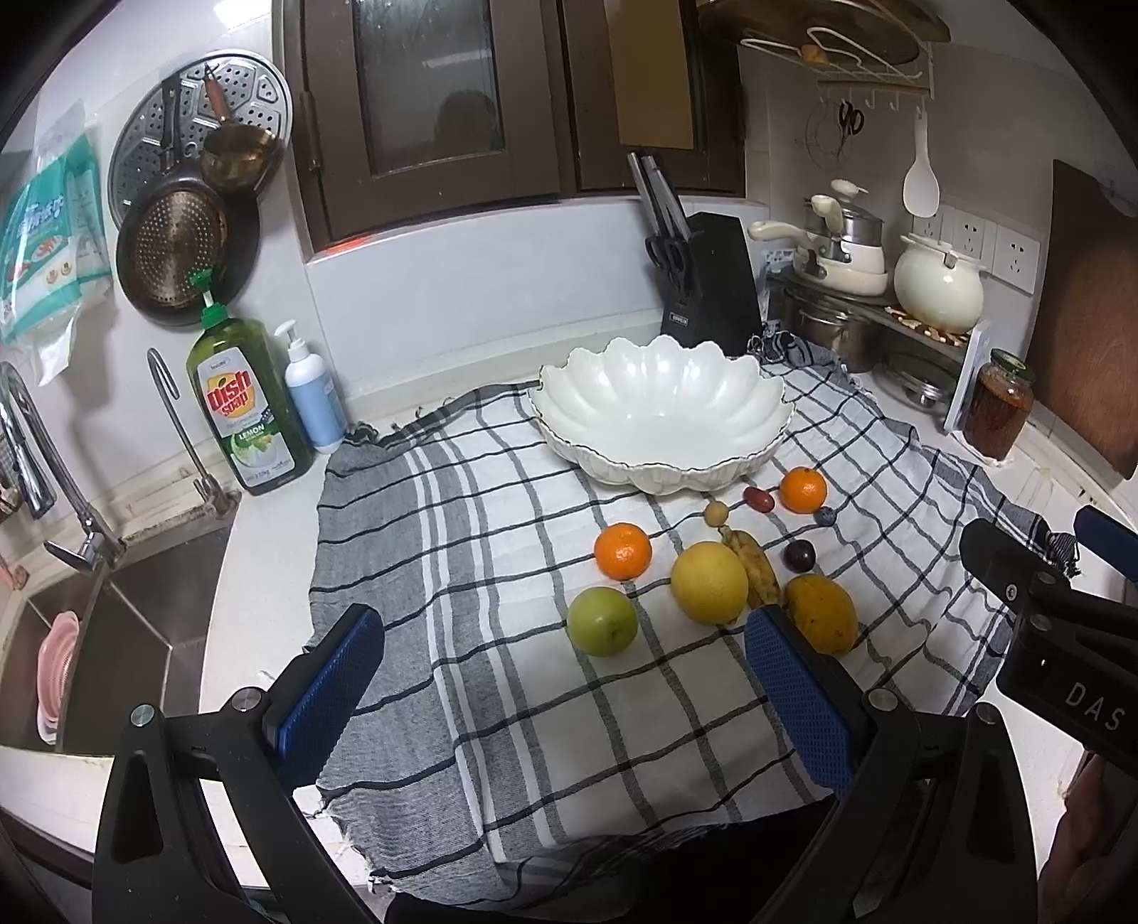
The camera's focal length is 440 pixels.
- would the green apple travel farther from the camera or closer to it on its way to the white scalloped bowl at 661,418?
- farther
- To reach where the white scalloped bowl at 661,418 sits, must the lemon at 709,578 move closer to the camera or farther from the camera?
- farther
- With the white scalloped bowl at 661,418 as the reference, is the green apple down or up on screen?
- down
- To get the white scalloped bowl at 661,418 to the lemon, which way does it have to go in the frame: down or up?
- down
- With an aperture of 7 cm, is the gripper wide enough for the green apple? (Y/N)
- Y
